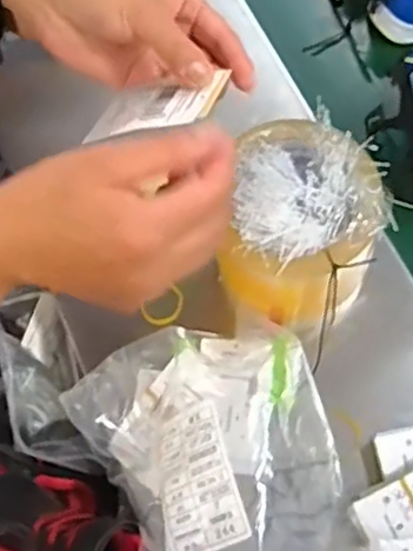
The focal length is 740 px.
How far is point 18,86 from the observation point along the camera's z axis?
78.3cm

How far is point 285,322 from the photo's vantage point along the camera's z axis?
0.513 metres

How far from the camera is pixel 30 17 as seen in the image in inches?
16.60

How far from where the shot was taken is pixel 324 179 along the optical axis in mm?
418

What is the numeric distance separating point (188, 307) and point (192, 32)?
20.3 cm

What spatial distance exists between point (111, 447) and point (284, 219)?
20.3 centimetres

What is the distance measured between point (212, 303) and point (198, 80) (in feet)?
0.646

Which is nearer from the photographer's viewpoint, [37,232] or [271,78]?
[37,232]

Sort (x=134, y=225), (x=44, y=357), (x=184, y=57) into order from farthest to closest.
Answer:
(x=44, y=357)
(x=184, y=57)
(x=134, y=225)

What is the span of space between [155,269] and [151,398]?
0.181 meters

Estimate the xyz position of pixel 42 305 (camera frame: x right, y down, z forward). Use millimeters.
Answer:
(-124, 22, 584)

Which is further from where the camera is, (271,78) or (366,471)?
(271,78)

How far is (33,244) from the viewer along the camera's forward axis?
0.328 meters

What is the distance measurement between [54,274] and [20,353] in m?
0.253

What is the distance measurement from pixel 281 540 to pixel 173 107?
0.278 metres

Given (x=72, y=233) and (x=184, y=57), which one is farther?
(x=184, y=57)

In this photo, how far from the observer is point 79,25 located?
404 millimetres

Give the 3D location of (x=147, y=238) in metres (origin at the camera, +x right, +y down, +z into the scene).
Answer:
(-0.025, -0.016, 0.320)

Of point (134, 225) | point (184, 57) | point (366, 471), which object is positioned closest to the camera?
point (134, 225)

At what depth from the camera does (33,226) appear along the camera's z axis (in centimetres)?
32.7

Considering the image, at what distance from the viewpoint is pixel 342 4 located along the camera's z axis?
66.2cm

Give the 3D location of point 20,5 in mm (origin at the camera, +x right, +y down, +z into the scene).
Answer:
(-105, -154, 422)

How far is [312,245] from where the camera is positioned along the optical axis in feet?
1.314
